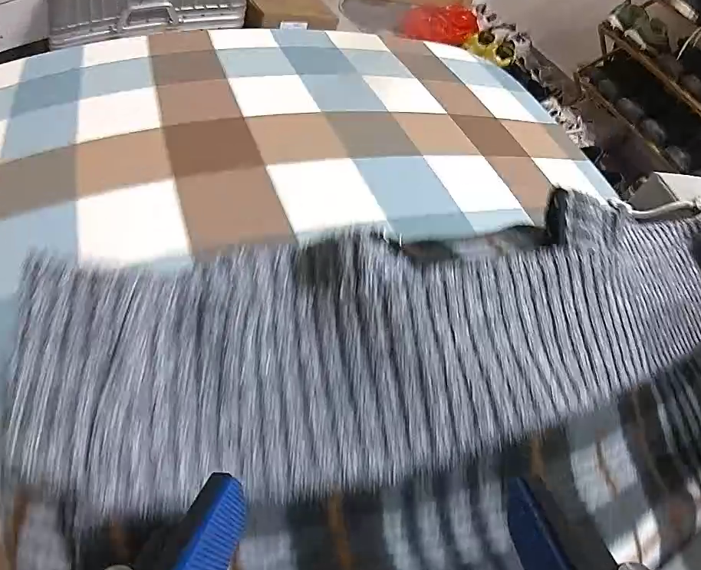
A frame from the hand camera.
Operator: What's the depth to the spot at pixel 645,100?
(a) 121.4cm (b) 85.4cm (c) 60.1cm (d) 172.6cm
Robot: a
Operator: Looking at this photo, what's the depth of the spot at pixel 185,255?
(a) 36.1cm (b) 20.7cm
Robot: b
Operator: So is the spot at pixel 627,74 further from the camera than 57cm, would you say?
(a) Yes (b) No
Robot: a
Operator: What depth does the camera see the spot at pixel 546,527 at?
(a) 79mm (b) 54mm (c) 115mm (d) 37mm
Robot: a
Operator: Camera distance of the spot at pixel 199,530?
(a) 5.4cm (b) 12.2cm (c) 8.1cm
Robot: c
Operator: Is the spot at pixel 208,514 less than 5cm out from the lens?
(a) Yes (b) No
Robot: b
